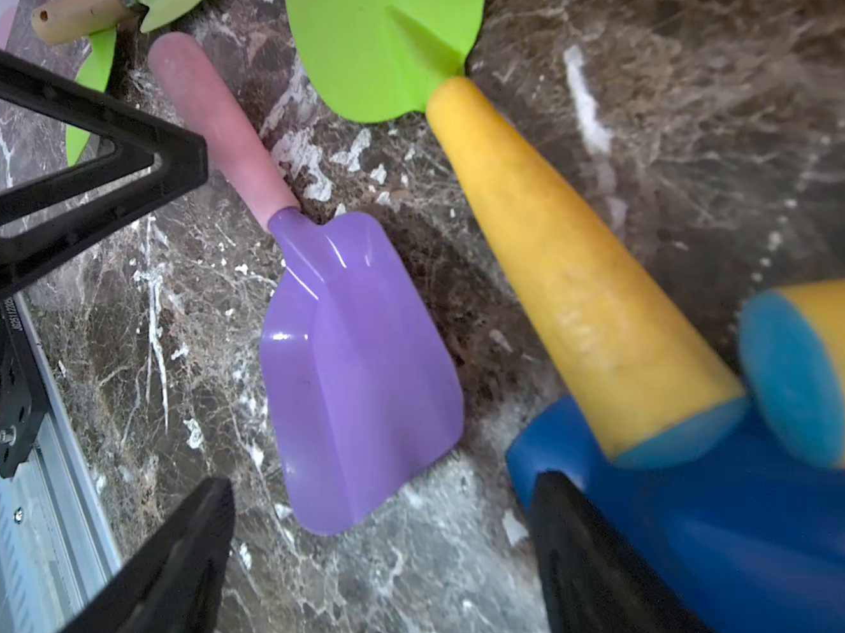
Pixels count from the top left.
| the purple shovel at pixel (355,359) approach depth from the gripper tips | 41 mm |
